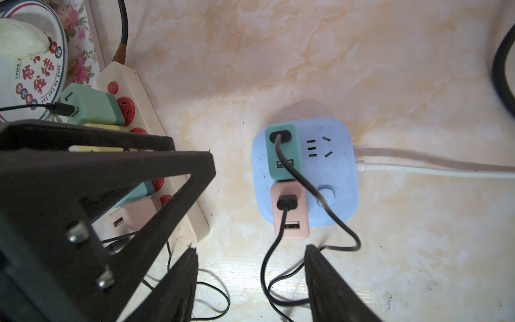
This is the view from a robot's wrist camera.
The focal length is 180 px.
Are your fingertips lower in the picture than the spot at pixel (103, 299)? no
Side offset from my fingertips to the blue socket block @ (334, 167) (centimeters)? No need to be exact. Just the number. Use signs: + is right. +8
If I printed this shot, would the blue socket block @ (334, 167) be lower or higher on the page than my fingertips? higher
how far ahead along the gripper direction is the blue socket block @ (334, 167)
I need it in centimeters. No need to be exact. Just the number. 9
